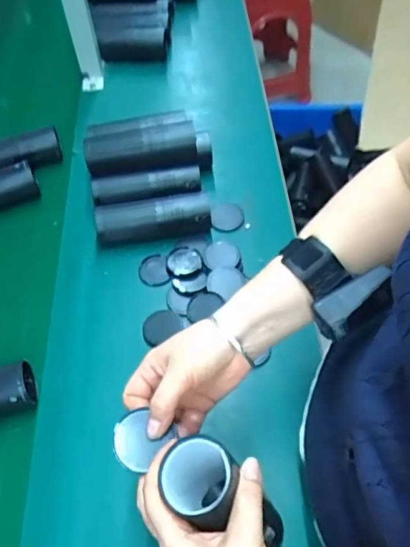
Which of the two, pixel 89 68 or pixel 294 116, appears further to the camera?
pixel 294 116

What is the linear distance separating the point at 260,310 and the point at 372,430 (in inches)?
5.30

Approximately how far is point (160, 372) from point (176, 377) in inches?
1.06

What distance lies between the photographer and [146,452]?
14.87 inches

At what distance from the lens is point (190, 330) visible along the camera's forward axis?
409mm

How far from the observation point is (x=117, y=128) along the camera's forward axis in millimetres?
734

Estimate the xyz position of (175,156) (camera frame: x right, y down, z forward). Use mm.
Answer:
(-44, -174, 710)

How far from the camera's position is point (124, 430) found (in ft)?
1.25

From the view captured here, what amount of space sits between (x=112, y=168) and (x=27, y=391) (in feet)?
1.09

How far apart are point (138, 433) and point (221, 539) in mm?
100

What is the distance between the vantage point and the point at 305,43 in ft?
6.81

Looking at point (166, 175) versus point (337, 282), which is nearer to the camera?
point (337, 282)

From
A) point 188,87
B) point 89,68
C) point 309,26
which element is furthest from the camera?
point 309,26

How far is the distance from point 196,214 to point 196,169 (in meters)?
0.08

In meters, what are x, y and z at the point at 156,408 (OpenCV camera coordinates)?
(-0.038, 0.105, 0.378)

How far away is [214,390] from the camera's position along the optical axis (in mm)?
415

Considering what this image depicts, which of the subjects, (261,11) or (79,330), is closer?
(79,330)

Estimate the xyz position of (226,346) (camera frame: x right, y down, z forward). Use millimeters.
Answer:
(18, 59, 394)

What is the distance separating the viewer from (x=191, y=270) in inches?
26.04

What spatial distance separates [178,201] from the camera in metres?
0.68

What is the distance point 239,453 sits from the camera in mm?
668

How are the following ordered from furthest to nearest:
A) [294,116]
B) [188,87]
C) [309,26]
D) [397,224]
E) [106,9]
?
[309,26] > [294,116] > [106,9] > [188,87] > [397,224]

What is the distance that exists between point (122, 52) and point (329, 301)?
829 millimetres
